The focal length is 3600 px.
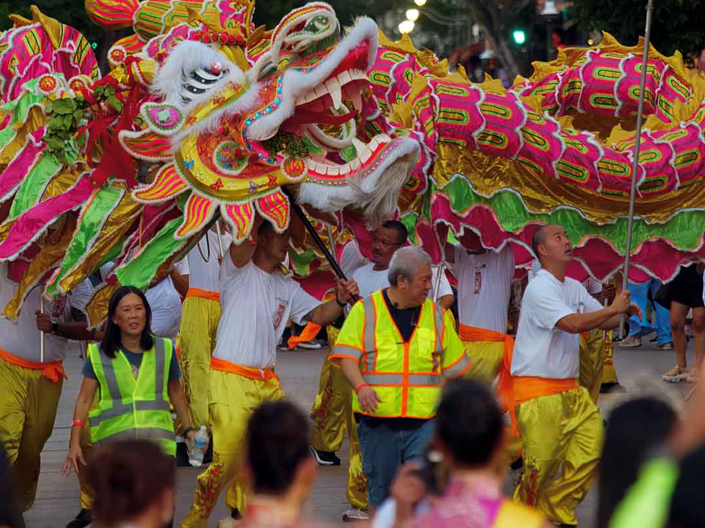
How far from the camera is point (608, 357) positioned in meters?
26.5

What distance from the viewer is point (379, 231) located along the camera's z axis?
68.1ft

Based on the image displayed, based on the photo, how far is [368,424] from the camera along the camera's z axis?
17.2 meters

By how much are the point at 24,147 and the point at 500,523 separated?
1149 cm

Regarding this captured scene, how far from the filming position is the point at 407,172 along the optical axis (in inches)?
751

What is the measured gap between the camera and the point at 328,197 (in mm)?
18671

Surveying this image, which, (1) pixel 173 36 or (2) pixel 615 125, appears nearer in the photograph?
(1) pixel 173 36

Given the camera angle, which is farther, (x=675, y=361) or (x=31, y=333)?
(x=675, y=361)

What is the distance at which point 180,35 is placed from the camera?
1951 centimetres

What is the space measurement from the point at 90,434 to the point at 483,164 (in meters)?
4.29

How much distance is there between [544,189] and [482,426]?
1146cm

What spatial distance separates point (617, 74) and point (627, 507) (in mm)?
15005

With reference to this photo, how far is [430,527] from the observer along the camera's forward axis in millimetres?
9034

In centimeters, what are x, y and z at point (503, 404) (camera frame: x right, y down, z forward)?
(84, 78, 2000)

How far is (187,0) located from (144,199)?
1613 millimetres

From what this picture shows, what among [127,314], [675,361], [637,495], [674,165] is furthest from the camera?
[675,361]

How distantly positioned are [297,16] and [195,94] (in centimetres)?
77

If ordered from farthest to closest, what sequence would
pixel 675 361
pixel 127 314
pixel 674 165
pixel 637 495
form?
1. pixel 675 361
2. pixel 674 165
3. pixel 127 314
4. pixel 637 495

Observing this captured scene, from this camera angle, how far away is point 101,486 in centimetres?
908

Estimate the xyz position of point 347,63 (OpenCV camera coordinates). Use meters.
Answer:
(-0.03, -1.02, 18.42)

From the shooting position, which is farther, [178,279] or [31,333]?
[178,279]

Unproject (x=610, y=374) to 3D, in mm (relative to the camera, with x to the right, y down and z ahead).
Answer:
(2123, 908, 29625)

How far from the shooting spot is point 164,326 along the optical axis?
24.5 metres
